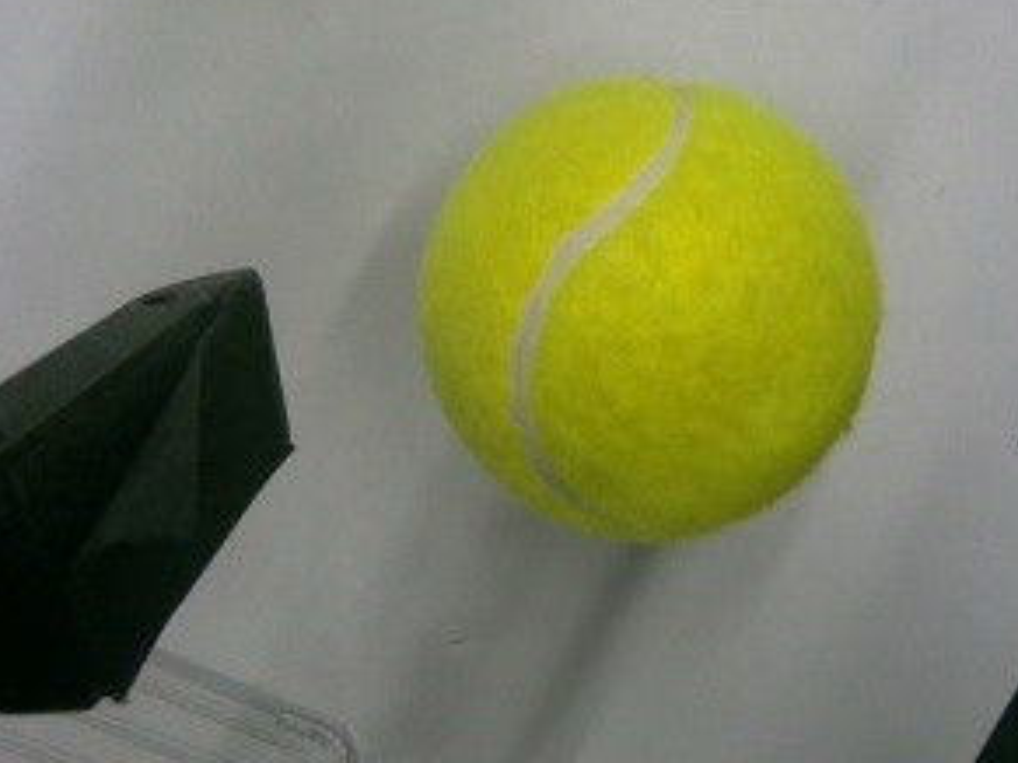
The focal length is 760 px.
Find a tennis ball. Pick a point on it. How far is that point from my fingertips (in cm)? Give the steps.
Where the fingertips would meet: at (656, 310), depth ~ 10.8 cm
Tennis ball: at (652, 295), depth ~ 8.4 cm
Forward = object depth - fingertip depth = 8.4 - 10.8 = -2.4 cm
Right of the fingertips ~ -0.1 cm
Down from the fingertips ~ -0.1 cm
Straight-line distance = sqrt(forward**2 + right**2 + down**2) = sqrt((-2.4)**2 + (-0.1)**2 + (-0.1)**2) = 2.4 cm
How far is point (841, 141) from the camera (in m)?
0.148
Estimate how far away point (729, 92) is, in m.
0.145
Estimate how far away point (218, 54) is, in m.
0.136
